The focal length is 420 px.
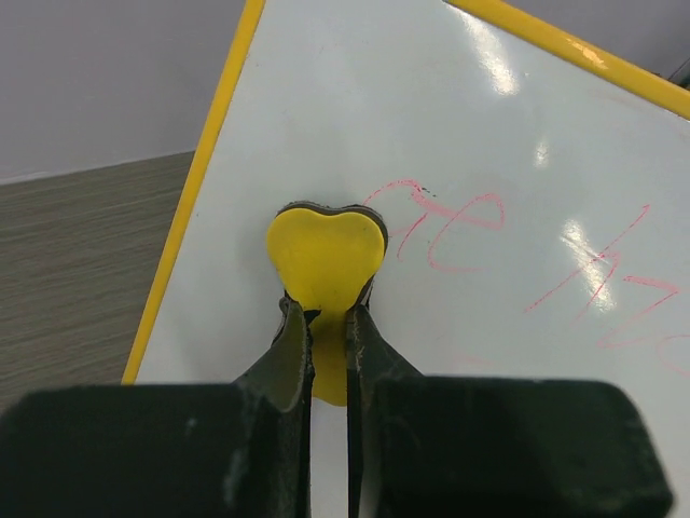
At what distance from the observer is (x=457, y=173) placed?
130mm

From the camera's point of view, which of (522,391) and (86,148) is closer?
(522,391)

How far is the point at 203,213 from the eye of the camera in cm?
14.6

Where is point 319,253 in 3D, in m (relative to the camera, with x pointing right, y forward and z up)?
(-0.008, 0.124, 0.002)

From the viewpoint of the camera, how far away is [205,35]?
27.8 cm

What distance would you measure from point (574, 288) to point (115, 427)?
0.140 meters

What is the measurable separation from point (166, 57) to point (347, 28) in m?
0.213

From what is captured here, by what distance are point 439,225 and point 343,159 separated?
3.7 centimetres

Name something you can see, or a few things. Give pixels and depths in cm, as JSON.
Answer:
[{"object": "yellow heart-shaped eraser", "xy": [327, 253], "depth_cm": 12.4}]

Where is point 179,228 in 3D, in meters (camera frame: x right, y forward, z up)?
(-0.060, 0.151, 0.012)

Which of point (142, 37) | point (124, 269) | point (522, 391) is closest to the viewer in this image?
point (522, 391)

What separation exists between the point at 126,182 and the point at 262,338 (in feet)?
0.824

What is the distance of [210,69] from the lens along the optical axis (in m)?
0.302

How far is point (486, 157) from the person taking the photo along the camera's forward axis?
0.129 meters

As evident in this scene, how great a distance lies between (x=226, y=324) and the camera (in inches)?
6.40

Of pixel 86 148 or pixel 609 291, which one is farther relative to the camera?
pixel 86 148

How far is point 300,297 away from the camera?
12.9 cm

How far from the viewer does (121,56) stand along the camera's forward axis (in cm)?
27.3
